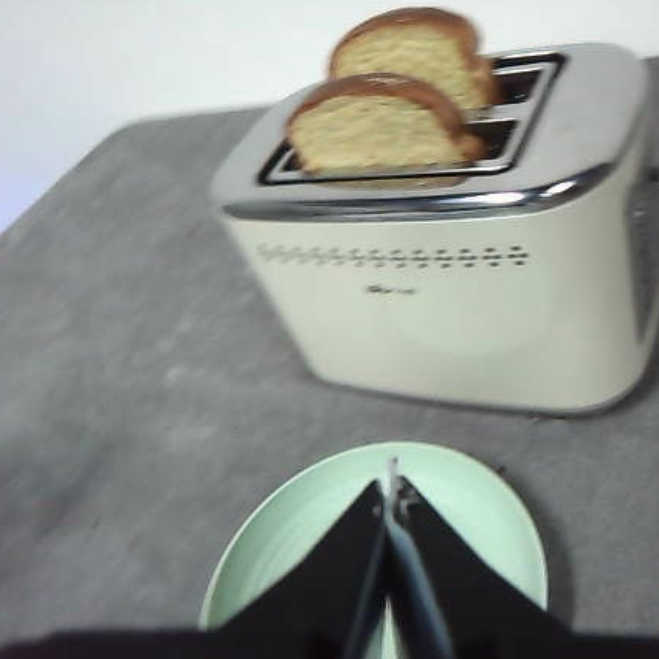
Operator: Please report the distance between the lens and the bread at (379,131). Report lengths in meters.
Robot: Approximately 0.368 m
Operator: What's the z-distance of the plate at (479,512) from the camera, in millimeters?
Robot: Approximately 416 mm
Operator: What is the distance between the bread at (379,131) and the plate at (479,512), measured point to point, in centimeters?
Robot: Approximately 22.5 cm
